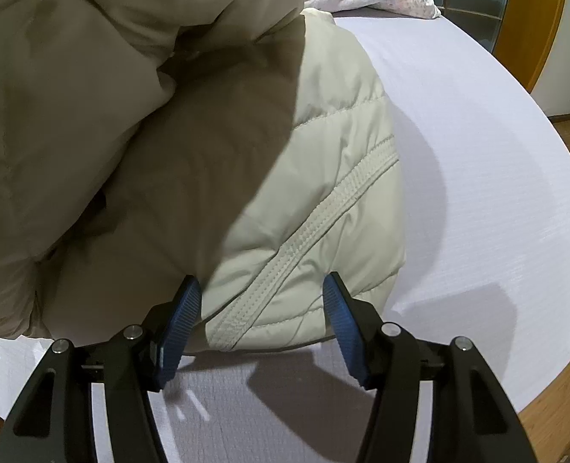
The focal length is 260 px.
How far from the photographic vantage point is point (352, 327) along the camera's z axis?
0.083 m

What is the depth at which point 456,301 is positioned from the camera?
0.146 meters

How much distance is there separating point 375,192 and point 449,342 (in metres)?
0.113

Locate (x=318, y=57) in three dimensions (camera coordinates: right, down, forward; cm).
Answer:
(2.0, -9.2, 11.7)

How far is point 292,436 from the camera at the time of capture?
0.127 m

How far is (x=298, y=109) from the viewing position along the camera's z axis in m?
0.112

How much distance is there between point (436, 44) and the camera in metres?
0.248

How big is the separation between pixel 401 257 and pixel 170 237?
112 millimetres

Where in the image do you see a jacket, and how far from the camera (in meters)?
(326, 149), 0.114 meters

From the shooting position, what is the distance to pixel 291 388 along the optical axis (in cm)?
13.9

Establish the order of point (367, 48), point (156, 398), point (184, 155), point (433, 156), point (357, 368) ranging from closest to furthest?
point (357, 368), point (184, 155), point (156, 398), point (433, 156), point (367, 48)

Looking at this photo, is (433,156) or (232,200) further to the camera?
(433,156)

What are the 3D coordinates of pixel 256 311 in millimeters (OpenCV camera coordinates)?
(-12, 36, 112)

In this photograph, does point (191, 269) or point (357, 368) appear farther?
point (191, 269)

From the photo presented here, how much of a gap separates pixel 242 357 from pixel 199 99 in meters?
0.148

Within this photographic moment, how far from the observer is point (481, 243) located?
6.14 inches

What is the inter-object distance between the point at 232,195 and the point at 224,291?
4.2cm

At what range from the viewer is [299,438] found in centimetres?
12.6
